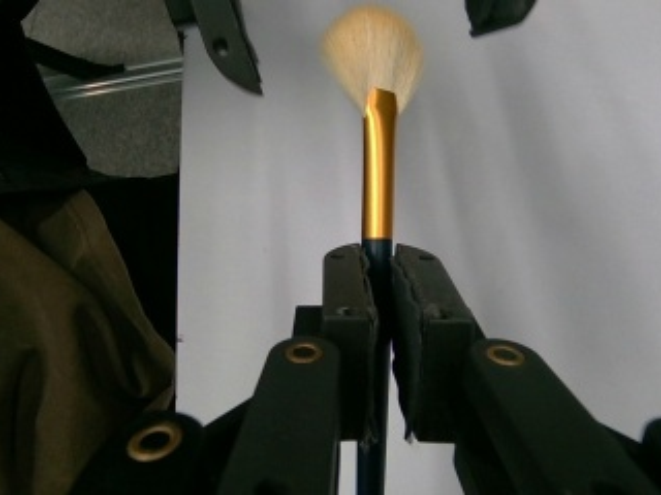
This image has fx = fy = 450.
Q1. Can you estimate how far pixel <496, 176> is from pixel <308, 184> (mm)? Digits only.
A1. 95

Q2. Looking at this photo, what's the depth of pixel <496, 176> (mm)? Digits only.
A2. 223

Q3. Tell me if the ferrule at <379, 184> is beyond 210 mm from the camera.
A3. no

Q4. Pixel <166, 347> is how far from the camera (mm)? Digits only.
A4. 297

